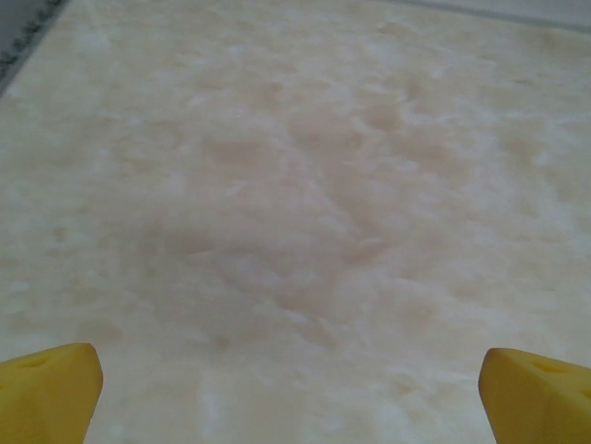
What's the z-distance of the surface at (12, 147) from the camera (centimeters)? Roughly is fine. It's roughly 31 cm from the lens.
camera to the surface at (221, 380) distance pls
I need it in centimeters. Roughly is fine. The depth is 24 cm.
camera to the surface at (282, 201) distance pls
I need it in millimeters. About 311 mm.
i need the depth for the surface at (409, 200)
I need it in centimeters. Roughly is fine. Estimated at 32 cm.
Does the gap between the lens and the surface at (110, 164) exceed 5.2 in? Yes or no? Yes.
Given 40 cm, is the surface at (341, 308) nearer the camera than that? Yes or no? Yes.
